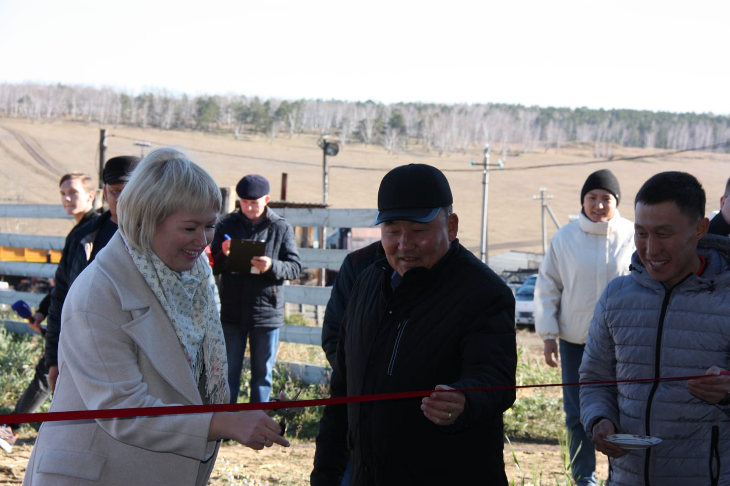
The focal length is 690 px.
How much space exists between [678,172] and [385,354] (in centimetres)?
136

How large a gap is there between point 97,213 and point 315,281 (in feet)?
53.1

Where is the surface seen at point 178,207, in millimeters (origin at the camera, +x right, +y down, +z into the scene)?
(-597, -113, 2213)

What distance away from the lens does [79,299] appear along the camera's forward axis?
2078 mm

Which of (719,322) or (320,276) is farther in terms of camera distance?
(320,276)

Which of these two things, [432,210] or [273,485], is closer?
[432,210]

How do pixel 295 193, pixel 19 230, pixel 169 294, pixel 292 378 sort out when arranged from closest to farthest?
pixel 169 294
pixel 292 378
pixel 19 230
pixel 295 193

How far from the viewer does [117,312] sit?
2082 millimetres

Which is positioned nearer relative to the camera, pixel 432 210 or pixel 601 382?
pixel 432 210

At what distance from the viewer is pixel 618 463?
2646 mm

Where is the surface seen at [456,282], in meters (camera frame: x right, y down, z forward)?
(0.30, 0.13, 2.26)

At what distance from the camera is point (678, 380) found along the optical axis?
2512 mm

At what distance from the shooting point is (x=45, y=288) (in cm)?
1914

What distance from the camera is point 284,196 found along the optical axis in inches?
1151

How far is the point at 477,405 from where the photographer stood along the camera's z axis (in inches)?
81.3

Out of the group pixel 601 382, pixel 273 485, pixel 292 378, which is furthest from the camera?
pixel 292 378

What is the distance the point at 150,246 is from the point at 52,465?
712 mm

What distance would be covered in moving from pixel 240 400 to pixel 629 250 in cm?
361

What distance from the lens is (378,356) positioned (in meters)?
2.31

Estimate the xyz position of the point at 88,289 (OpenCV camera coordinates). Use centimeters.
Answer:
(-84, 14, 209)

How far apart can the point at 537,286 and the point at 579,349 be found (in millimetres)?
524

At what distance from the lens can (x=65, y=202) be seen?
5.20 metres

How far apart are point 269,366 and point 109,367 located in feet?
12.3
